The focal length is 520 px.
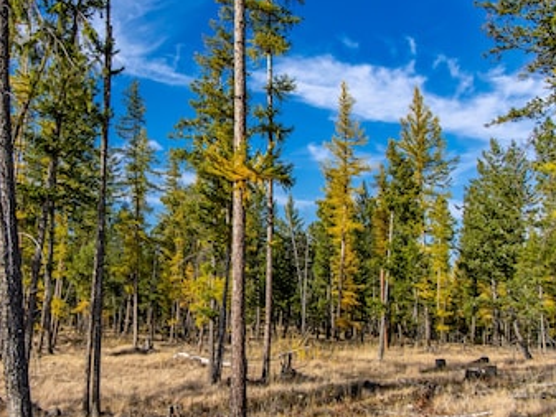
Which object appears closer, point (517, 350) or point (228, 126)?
point (228, 126)

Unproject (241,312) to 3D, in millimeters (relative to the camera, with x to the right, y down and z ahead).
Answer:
(-780, 2038, 10657)

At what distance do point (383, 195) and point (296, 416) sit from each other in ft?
76.6

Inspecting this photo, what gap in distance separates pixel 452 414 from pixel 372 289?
112ft

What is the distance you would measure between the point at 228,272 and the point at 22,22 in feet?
63.7

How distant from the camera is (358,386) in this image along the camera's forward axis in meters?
18.7

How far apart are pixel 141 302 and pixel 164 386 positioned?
28524mm

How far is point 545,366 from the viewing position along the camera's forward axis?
87.7 ft

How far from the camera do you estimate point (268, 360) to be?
20472 millimetres

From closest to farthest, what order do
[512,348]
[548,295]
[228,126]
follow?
[228,126]
[548,295]
[512,348]

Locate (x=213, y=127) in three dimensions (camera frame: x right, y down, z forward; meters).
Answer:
(-2.57, -3.18, 20.13)

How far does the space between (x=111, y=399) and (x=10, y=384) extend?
50.7 feet

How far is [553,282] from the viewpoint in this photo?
38191mm

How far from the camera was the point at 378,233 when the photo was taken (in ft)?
133

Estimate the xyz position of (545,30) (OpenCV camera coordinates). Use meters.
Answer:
(7.24, -4.97, 15.26)

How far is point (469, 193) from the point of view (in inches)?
1853

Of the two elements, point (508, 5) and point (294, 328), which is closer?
point (508, 5)

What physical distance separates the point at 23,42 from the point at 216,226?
56.2ft

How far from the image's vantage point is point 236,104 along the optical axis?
35.5ft

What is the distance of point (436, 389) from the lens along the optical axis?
1793 centimetres

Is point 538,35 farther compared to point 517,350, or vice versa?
point 517,350

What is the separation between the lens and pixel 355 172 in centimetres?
2967

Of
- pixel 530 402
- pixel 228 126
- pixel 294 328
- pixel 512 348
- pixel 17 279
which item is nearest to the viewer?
pixel 17 279
